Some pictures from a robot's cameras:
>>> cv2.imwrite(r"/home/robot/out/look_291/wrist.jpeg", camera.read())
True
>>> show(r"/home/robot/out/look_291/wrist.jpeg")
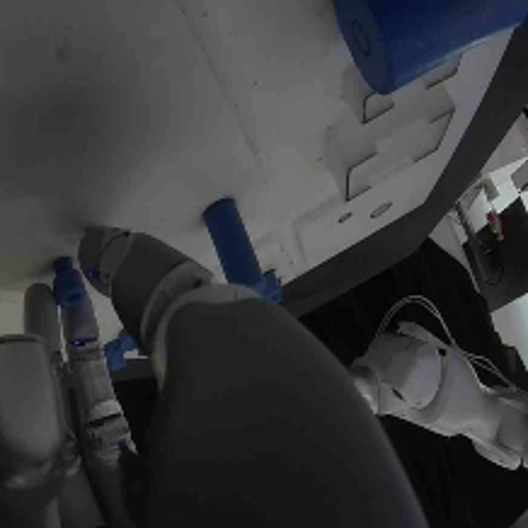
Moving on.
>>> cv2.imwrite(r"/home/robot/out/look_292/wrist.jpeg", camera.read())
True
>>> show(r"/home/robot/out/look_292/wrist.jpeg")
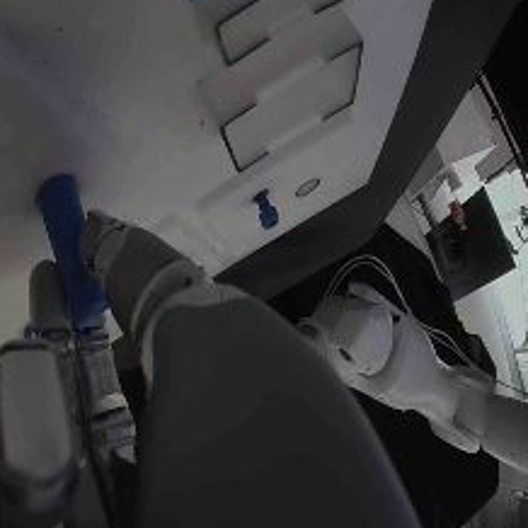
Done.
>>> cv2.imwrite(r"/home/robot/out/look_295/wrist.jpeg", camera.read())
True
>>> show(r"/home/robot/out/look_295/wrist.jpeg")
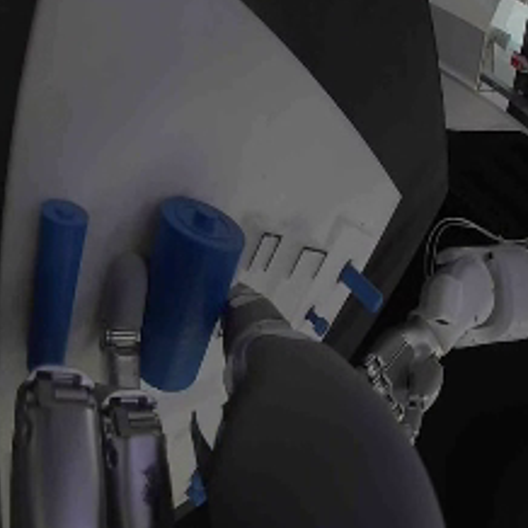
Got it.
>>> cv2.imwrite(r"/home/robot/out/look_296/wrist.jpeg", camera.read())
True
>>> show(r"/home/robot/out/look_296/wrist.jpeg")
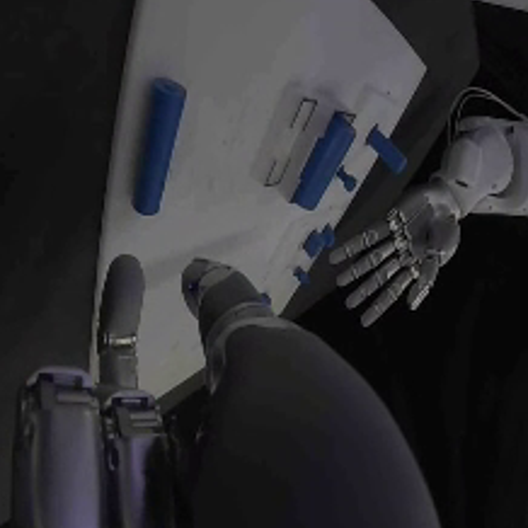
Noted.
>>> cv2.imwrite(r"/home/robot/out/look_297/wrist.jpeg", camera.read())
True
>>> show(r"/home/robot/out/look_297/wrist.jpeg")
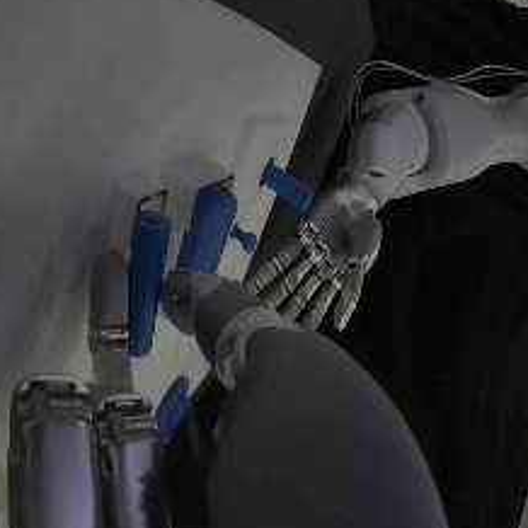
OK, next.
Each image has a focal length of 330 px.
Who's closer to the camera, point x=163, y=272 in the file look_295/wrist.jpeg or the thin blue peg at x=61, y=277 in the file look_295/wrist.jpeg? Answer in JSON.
{"answer": "thin blue peg at x=61, y=277 in the file look_295/wrist.jpeg"}
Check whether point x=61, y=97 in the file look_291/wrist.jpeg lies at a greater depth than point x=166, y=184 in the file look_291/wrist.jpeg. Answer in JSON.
{"answer": false}
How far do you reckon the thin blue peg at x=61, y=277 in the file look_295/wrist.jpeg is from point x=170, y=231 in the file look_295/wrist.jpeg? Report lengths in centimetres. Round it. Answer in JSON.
{"answer_cm": 4}
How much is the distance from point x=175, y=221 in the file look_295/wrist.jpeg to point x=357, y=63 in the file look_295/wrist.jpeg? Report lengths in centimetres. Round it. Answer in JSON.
{"answer_cm": 14}
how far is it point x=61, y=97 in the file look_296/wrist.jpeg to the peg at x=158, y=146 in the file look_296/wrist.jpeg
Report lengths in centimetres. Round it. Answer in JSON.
{"answer_cm": 4}
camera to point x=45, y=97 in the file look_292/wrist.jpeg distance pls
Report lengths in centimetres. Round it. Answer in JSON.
{"answer_cm": 8}
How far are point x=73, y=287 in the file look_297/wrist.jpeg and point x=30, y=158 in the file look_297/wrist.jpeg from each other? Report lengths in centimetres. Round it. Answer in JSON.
{"answer_cm": 6}
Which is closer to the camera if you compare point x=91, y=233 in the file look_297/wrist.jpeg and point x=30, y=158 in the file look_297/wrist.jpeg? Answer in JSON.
{"answer": "point x=30, y=158 in the file look_297/wrist.jpeg"}
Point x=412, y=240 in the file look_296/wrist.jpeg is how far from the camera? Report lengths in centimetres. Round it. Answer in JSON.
{"answer_cm": 48}
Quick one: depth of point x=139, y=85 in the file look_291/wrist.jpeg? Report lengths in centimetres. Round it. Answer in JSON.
{"answer_cm": 8}
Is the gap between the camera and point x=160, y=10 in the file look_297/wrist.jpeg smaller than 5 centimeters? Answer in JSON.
{"answer": false}
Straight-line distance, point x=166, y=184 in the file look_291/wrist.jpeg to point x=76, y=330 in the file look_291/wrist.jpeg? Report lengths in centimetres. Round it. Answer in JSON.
{"answer_cm": 6}
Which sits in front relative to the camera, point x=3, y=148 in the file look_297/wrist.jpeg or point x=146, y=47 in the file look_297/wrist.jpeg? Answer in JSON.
{"answer": "point x=3, y=148 in the file look_297/wrist.jpeg"}
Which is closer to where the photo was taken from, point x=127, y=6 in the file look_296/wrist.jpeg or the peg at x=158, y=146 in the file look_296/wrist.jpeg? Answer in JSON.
{"answer": "point x=127, y=6 in the file look_296/wrist.jpeg"}
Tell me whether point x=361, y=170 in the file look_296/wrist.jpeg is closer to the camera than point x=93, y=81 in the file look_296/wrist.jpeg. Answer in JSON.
{"answer": false}
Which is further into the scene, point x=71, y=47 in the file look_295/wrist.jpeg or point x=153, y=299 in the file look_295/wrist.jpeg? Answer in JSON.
{"answer": "point x=153, y=299 in the file look_295/wrist.jpeg"}
